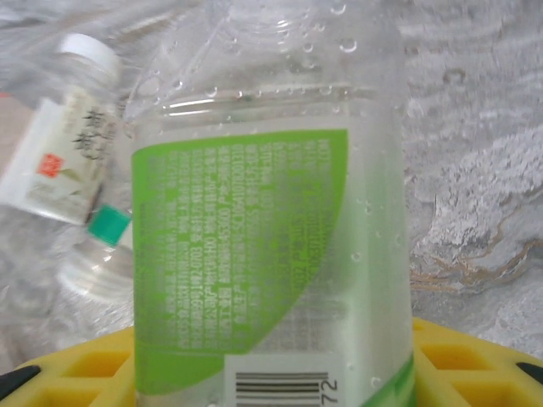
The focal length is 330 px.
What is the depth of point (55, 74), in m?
0.30
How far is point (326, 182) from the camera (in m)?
0.05
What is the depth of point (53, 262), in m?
0.24
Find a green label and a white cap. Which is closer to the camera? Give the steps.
Green label: at (236, 212), depth: about 5.2 cm
White cap: at (80, 44), depth: about 22.5 cm
Depths: 5.2 < 22.5
Answer: green label
